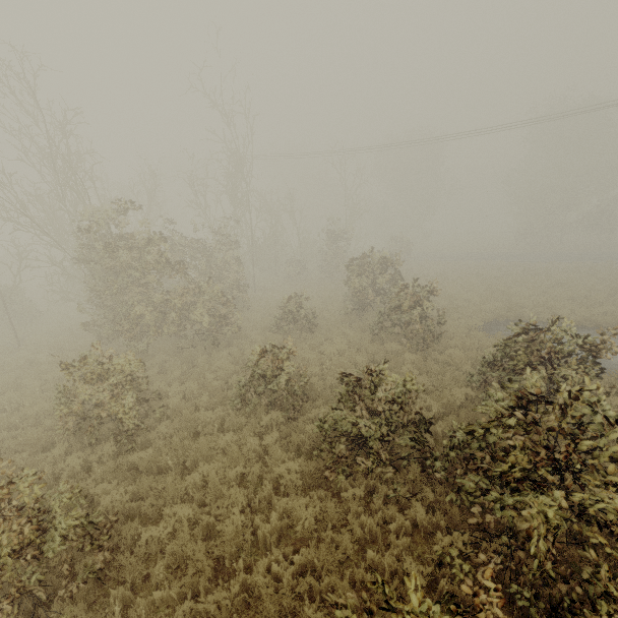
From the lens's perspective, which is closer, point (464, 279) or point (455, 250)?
point (464, 279)

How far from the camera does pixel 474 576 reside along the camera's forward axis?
5127mm

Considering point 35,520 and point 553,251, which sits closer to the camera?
point 35,520

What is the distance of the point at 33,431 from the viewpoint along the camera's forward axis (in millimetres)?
9022

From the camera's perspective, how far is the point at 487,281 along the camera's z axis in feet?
79.5

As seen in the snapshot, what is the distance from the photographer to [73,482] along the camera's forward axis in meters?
6.79

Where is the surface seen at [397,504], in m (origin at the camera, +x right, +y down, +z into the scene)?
(1.75, 3.88, 6.40)

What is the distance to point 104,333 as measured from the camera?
44.8 ft

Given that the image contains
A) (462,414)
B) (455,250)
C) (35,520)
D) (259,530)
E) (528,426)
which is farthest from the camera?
(455,250)

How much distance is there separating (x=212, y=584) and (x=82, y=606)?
1.77 metres

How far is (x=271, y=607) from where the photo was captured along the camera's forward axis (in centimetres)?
436

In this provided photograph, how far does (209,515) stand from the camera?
6.19 m

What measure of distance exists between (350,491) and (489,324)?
13.1 meters

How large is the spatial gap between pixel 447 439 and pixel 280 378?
179 inches

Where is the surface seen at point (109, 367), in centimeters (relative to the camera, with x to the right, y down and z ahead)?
(-495, 145, 802)

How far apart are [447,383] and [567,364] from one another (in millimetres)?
3294

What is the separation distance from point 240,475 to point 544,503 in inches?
224

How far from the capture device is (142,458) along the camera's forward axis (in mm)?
7586

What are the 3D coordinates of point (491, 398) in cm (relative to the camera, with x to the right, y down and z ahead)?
(502, 249, 896)

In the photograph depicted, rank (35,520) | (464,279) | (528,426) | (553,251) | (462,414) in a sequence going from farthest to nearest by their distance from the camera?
(553,251) → (464,279) → (462,414) → (35,520) → (528,426)

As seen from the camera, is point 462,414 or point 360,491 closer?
point 360,491

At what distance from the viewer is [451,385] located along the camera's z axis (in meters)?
9.92
